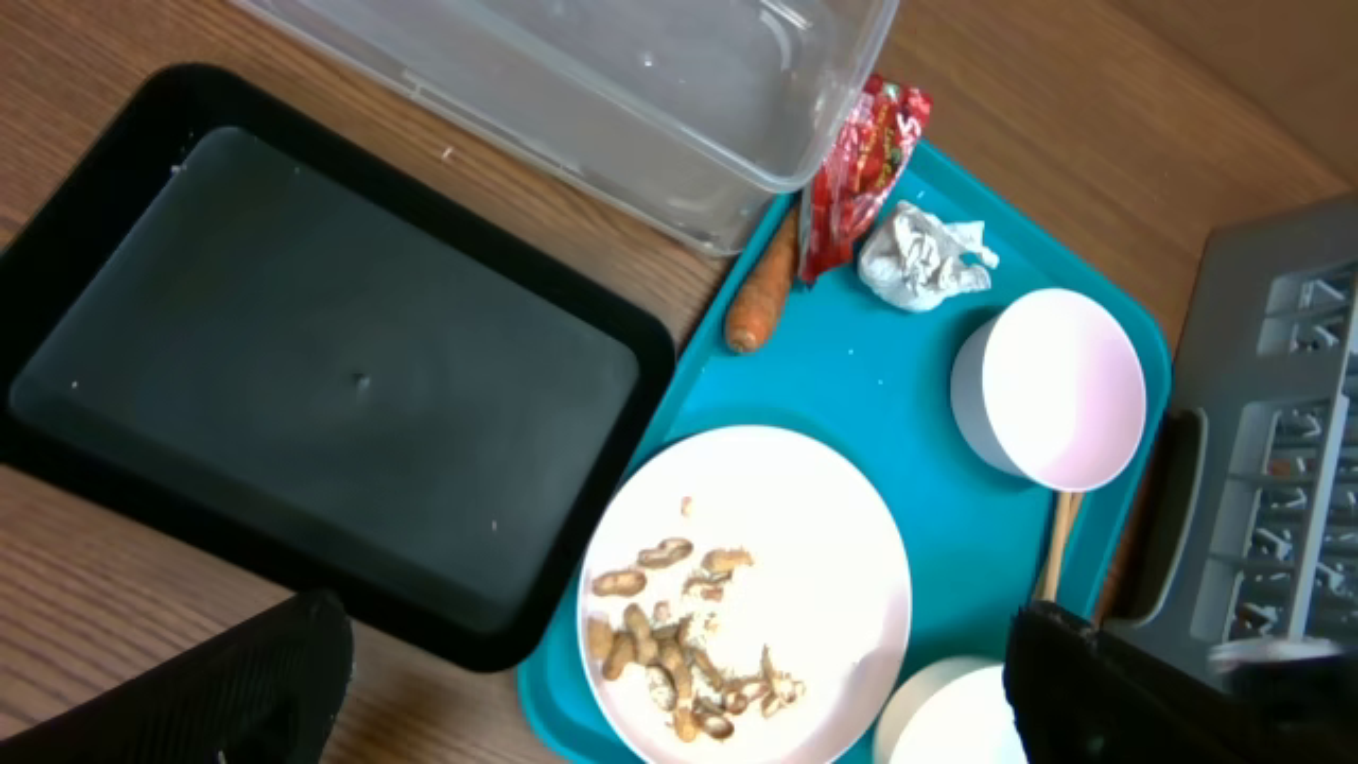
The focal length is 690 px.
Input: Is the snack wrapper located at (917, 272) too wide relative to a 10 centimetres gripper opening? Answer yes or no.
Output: no
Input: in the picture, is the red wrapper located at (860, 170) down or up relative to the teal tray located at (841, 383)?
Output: up
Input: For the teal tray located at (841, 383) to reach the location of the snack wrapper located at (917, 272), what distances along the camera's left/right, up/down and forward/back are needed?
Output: right by 3.7 centimetres, up by 6.2 centimetres, back by 2.6 centimetres
